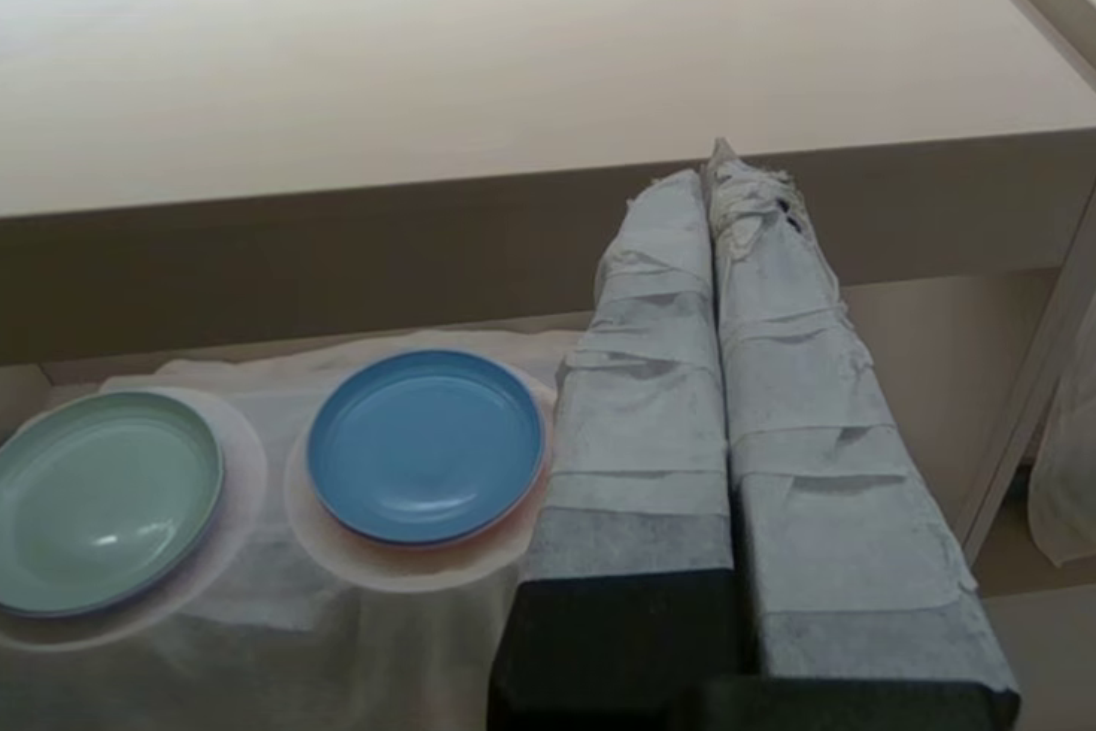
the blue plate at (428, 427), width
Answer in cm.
19.1 cm
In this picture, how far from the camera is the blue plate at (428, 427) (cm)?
83.5 cm
